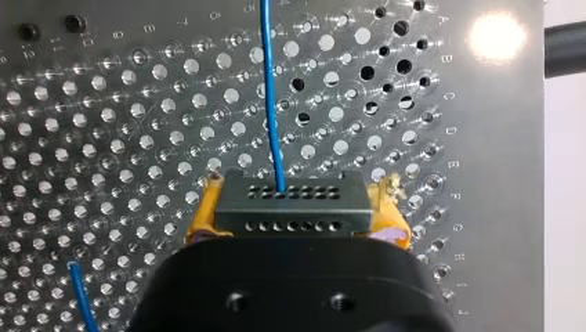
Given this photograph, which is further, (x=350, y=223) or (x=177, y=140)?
(x=177, y=140)

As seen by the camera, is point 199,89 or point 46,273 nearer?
point 199,89

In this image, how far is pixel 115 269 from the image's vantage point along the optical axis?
0.29 meters

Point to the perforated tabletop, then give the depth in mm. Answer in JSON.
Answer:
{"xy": [104, 139], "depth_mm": 266}

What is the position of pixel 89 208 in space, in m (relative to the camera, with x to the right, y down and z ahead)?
(-0.138, 0.025, 0.282)

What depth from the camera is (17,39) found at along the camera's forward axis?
0.25m

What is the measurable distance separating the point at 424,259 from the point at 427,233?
0.02m

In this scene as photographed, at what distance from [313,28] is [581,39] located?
157 millimetres

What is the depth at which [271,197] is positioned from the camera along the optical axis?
0.390 feet

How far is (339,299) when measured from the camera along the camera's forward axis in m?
0.07

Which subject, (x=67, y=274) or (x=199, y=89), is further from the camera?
(x=67, y=274)

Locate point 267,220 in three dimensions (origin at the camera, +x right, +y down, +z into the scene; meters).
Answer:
(-0.007, 0.014, 0.114)

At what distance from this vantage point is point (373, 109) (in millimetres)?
244

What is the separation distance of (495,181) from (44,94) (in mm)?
282

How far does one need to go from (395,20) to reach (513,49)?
64 millimetres

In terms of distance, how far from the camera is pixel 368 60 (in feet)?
0.76

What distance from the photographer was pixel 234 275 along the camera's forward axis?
7.8cm

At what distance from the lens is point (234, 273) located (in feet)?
0.26
